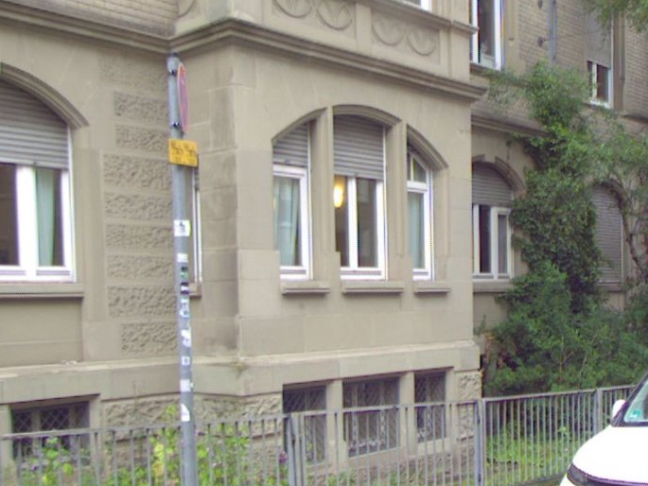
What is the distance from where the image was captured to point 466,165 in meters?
12.7

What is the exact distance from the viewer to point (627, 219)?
51.4ft

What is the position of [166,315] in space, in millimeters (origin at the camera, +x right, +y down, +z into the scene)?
(-1694, 760, 10224)

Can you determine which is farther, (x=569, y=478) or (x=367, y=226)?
(x=367, y=226)

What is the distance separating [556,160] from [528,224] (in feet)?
4.30

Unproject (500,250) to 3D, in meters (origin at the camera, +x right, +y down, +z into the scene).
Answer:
(2.97, 0.13, 15.74)

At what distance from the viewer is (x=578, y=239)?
16.6m

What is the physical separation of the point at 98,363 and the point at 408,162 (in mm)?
4839

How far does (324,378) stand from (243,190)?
7.40 feet

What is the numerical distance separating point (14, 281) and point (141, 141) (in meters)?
2.01

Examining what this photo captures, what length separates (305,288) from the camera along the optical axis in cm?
1031

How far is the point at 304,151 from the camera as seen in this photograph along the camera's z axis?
10790 mm

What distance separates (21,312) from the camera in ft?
29.9

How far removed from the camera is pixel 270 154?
10.1 metres

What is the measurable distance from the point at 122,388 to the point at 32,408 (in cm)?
96

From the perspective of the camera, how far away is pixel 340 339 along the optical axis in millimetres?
10736

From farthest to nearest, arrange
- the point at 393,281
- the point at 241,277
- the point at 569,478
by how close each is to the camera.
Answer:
1. the point at 393,281
2. the point at 241,277
3. the point at 569,478

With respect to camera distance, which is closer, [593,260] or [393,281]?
[393,281]

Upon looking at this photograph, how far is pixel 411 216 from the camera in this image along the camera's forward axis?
12.5m

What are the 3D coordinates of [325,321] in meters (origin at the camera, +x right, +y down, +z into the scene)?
(0.02, 0.85, 10.54)

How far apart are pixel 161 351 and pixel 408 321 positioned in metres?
3.18

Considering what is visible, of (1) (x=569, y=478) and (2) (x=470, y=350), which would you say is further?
(2) (x=470, y=350)

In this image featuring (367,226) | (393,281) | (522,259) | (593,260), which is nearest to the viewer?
(393,281)
